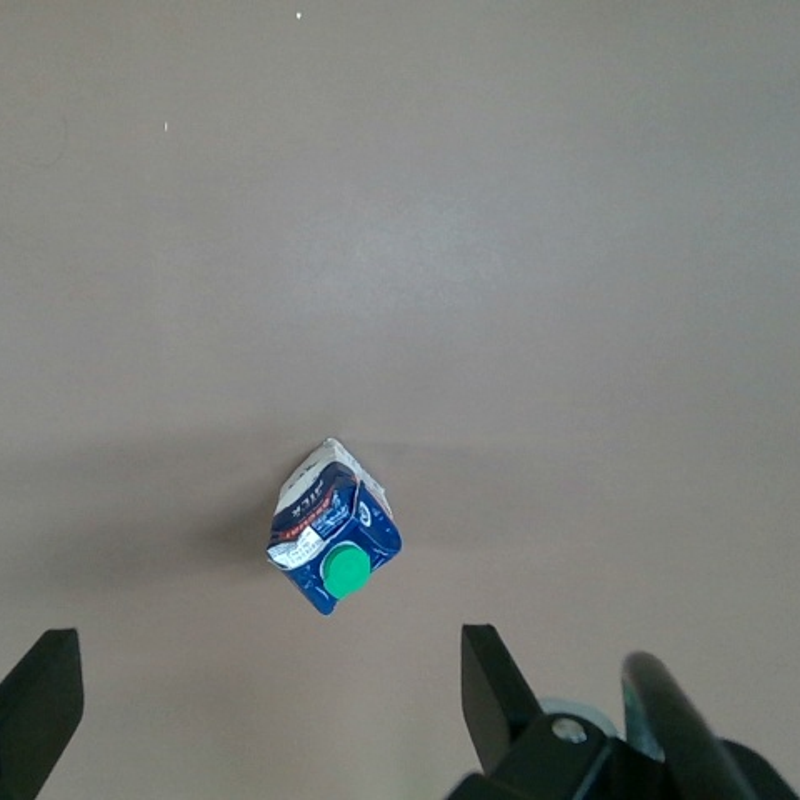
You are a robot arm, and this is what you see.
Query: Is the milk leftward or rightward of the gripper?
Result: right
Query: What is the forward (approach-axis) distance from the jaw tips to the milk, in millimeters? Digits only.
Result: 258
